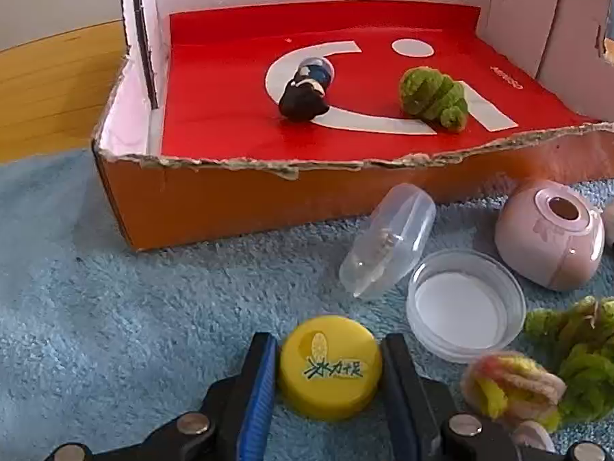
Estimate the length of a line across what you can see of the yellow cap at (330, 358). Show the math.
True size ≈ 3.0 cm
Edge pixels: (330, 314), (330, 422)
Size in the image = 422 − 314 = 108 px
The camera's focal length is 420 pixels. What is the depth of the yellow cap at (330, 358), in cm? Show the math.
Distance from the camera = focal length × true size ÷ size in the image = 420 × 3.0 ÷ 108 = 11.7 cm
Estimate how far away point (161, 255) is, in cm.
15.0
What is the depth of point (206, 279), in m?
0.144
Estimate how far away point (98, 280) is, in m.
0.139
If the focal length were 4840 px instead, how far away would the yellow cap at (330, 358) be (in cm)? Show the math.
Distance from the camera = focal length × true size ÷ size in the image = 4840 × 3.0 ÷ 108 = 134.4 cm
